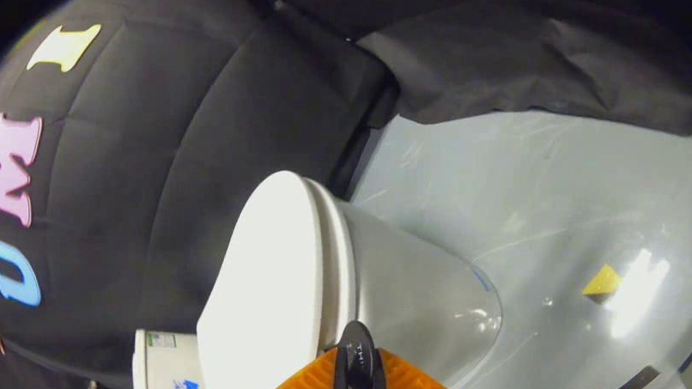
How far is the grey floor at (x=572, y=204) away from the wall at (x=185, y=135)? 878 millimeters
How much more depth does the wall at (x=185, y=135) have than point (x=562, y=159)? Something like 425 millimeters.
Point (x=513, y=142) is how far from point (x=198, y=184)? They're about 810 millimeters apart.
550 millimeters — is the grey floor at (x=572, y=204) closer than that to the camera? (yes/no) Yes
